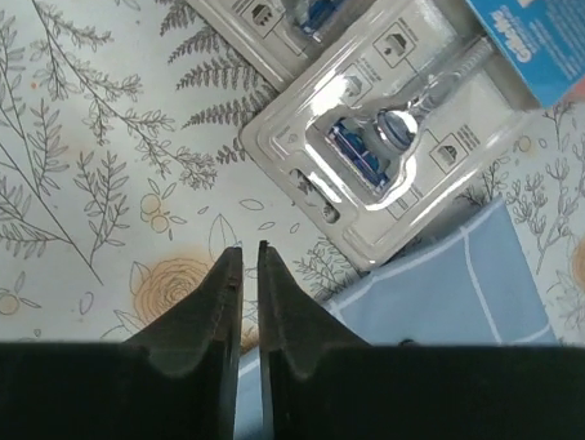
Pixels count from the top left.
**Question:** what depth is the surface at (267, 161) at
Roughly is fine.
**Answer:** 25 cm

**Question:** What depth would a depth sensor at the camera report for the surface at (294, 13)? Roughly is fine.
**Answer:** 24 cm

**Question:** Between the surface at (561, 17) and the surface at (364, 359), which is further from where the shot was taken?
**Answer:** the surface at (561, 17)

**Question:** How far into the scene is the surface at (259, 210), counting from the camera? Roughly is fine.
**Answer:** 25 cm

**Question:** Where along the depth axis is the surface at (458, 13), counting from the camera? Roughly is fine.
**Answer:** 24 cm

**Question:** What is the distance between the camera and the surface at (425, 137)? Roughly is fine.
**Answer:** 26 cm

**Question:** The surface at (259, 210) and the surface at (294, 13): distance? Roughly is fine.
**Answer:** 10 cm

